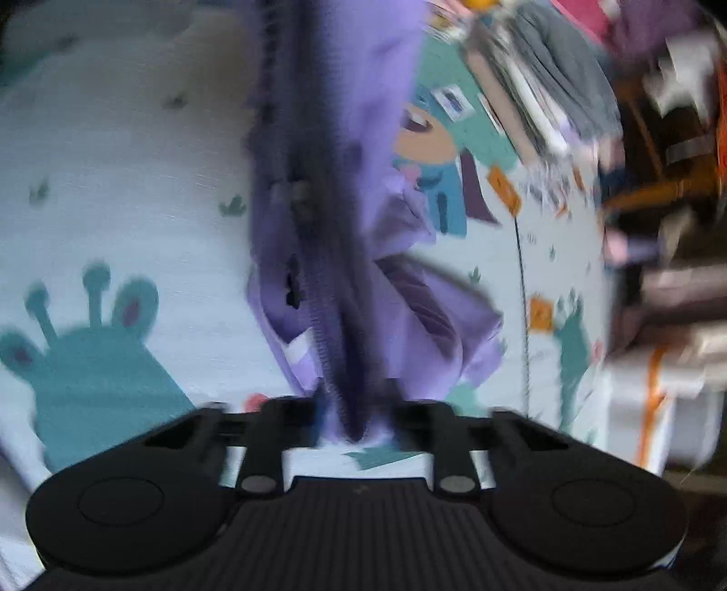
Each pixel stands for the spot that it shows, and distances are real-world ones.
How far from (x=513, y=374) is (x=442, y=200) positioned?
0.273 meters

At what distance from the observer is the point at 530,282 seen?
50.1cm

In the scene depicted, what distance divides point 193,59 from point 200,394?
351 millimetres

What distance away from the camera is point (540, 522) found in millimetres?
41

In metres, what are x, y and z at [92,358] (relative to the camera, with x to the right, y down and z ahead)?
(-0.218, 0.042, 0.213)

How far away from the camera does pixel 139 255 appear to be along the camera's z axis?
0.242 metres

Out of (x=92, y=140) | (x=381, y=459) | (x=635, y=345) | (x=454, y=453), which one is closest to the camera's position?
(x=454, y=453)

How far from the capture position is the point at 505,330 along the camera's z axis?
0.458 meters

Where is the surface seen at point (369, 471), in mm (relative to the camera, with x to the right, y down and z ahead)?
(13, 173, 331)

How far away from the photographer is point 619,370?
625 mm

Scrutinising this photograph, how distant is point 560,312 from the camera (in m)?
0.551

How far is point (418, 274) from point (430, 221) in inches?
2.92

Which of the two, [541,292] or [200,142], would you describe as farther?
[541,292]

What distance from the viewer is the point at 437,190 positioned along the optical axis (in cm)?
41.1

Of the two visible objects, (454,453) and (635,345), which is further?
(635,345)

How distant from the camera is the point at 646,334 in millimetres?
666

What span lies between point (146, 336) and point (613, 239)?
102.2 centimetres
